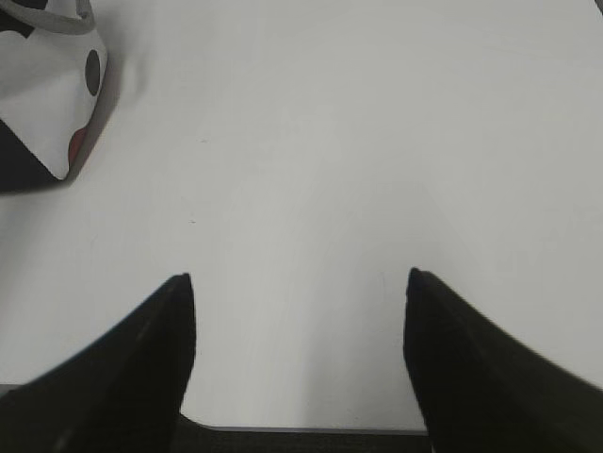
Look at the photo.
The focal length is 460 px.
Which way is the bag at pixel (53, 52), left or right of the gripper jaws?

Left

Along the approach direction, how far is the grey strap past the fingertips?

33.7cm

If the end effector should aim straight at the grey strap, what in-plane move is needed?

Left: 20.5cm, then up: 5.3cm

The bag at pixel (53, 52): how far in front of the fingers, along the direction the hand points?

34.9cm

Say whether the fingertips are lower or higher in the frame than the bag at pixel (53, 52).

Lower

